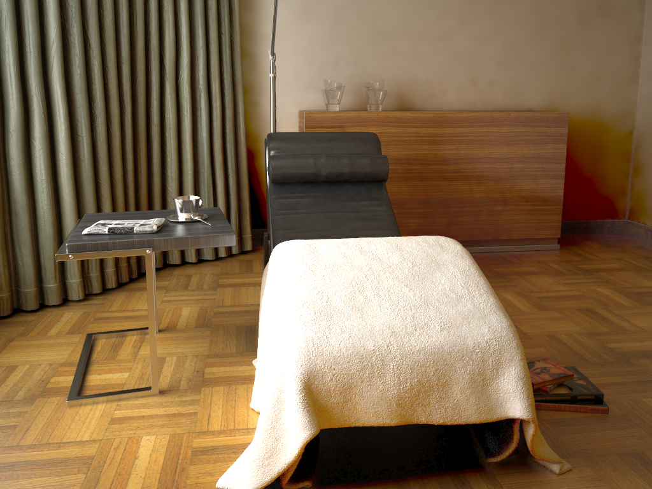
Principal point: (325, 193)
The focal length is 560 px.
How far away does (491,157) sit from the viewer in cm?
352

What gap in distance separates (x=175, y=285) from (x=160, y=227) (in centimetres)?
113

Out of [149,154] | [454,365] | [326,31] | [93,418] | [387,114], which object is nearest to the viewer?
[454,365]

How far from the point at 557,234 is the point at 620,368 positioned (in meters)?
1.73

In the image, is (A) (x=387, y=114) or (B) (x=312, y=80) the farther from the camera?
(B) (x=312, y=80)

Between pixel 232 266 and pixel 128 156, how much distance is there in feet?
2.86

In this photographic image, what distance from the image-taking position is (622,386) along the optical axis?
190 cm

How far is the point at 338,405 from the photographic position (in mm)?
1323

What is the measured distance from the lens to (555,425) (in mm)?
1674

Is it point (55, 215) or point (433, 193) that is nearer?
point (55, 215)

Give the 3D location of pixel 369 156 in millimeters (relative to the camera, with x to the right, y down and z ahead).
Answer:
(206, -174, 2654)

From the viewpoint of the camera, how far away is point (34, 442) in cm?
158

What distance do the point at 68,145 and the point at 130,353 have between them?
1028mm

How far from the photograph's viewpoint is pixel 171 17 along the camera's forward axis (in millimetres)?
3027

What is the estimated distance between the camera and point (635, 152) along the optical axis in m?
4.09

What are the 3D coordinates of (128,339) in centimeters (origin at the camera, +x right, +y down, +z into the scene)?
(-80, 59, 227)

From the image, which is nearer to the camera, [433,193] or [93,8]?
[93,8]

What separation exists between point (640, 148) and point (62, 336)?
3876 mm

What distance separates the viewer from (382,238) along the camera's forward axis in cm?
183

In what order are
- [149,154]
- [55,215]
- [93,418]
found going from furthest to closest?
[149,154] > [55,215] > [93,418]

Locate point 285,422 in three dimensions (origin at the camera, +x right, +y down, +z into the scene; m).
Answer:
(-0.10, 0.54, 1.33)

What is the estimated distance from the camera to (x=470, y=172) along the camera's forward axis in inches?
138

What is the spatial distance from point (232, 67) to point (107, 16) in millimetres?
858
